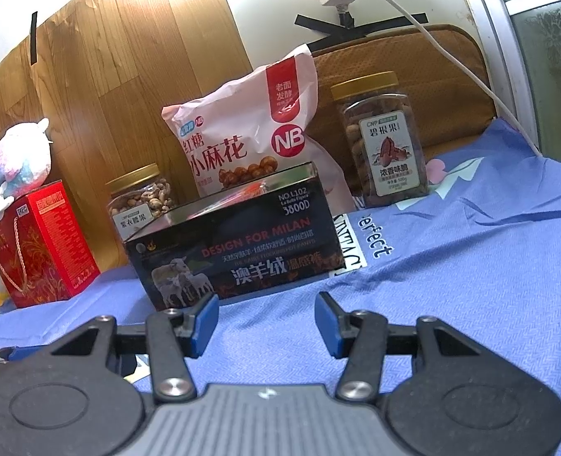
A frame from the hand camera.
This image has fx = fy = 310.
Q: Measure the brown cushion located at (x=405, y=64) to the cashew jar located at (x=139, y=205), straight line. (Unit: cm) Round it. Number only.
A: 45
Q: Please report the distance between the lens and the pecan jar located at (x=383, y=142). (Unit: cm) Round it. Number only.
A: 35
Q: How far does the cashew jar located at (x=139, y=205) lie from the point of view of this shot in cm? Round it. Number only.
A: 40
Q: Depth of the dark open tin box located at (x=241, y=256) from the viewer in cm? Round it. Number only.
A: 27
